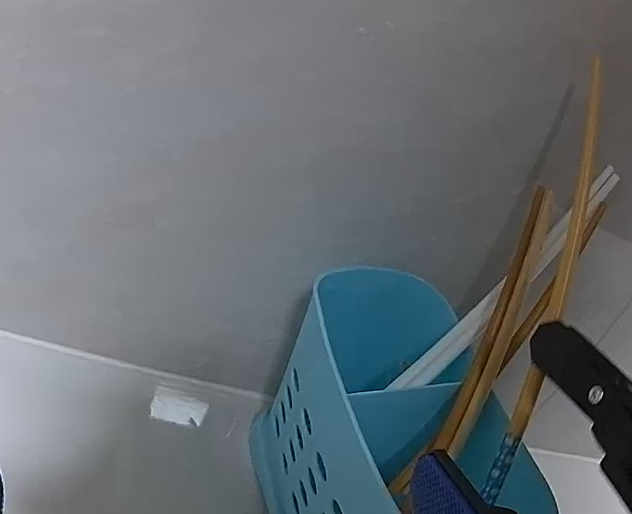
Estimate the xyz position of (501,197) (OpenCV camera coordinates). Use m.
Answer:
(0.092, -0.030, 0.238)

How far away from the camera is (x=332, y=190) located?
24.0 centimetres

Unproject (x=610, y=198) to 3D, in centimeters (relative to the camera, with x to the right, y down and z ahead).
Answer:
(15.4, -3.4, 23.3)

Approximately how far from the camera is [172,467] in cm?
29.3

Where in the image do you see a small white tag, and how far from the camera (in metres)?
[179,408], 0.327 metres

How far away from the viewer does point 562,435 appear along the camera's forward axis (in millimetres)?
374

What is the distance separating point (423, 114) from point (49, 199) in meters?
0.19

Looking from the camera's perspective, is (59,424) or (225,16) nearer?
(225,16)

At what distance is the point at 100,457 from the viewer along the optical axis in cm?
28.1

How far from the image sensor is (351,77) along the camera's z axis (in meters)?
0.20

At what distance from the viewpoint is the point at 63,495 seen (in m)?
0.25

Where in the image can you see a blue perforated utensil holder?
(341, 490)

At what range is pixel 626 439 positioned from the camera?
0.430 feet

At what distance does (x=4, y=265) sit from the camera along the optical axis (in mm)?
275

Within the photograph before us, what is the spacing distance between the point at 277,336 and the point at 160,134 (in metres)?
0.14

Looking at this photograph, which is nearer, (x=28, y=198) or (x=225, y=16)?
(x=225, y=16)

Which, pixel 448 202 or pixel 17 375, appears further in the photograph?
pixel 17 375

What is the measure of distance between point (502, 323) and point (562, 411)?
0.20m

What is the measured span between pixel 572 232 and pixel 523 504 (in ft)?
0.39
